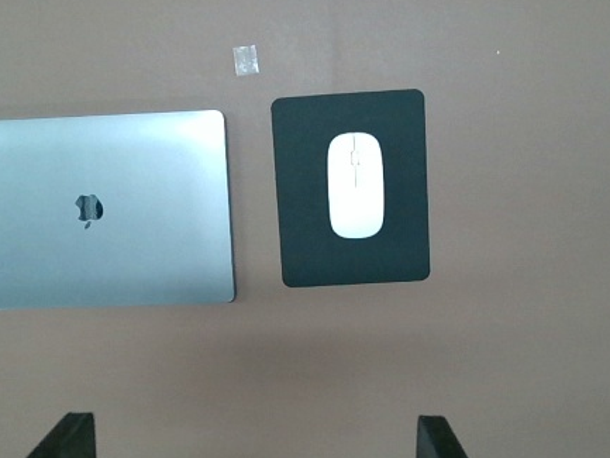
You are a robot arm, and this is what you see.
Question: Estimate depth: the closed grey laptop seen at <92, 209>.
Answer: 59.2 cm

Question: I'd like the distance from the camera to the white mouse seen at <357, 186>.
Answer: 59.2 cm

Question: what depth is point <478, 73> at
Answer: 57.5 cm

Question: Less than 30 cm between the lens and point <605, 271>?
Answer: no

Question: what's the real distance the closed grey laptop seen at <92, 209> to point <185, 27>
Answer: 22.1 cm

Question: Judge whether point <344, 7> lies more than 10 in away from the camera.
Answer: yes

